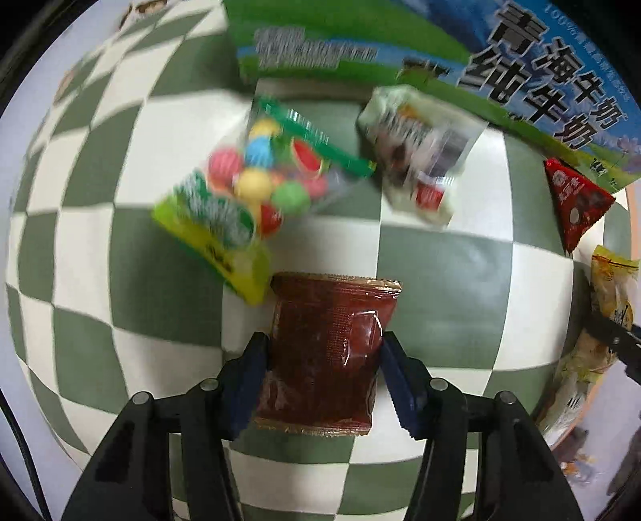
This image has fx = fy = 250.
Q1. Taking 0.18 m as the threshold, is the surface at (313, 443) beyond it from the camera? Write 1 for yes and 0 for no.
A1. 0

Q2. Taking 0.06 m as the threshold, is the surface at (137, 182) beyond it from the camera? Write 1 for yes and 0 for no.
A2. 1

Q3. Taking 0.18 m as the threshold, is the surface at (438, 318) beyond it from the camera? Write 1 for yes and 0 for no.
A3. 0

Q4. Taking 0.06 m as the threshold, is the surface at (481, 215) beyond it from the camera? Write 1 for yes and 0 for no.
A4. 1

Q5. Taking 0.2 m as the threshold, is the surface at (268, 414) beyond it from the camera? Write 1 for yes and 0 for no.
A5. 0

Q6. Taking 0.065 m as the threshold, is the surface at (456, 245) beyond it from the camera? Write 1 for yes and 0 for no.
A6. 1

